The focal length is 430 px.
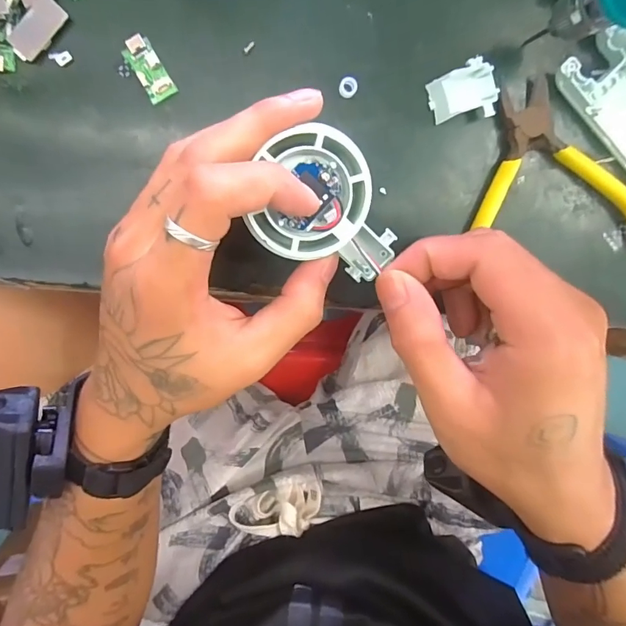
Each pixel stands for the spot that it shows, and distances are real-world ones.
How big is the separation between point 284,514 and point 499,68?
353 mm

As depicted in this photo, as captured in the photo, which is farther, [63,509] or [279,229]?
[63,509]

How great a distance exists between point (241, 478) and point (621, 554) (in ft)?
0.959

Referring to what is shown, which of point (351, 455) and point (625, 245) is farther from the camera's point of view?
point (351, 455)

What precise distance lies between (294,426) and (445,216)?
0.285m

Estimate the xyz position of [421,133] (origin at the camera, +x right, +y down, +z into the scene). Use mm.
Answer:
(58, -98, 237)

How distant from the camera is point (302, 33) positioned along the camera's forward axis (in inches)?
8.63

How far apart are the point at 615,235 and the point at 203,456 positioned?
0.344 meters

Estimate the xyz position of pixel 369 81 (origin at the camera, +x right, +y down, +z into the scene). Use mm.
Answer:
(29, -122, 227)

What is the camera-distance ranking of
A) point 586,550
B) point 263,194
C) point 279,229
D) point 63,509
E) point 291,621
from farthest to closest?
point 291,621 > point 63,509 > point 586,550 > point 279,229 > point 263,194

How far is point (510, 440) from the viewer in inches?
7.20

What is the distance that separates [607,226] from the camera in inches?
10.08

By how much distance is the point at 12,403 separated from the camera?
0.203 meters

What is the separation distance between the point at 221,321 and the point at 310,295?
42 millimetres

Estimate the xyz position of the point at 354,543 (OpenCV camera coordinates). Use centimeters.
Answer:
(3.3, 19.4, 38.1)

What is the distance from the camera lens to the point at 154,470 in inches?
9.27

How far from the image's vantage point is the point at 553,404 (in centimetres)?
17.2

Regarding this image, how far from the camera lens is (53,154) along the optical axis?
216 millimetres

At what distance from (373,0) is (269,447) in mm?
370

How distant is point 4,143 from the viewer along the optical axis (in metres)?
0.211

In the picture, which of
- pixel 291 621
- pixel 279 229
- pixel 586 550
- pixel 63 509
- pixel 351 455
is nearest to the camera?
pixel 279 229

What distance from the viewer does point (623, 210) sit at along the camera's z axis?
9.84 inches

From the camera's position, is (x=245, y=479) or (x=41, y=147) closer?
(x=41, y=147)
